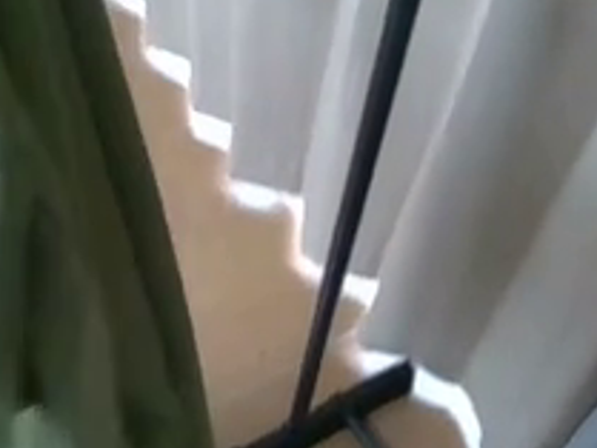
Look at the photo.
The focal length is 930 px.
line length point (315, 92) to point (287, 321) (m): 0.3
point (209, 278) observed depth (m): 1.3
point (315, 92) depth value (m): 1.2
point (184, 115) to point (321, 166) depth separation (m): 0.2
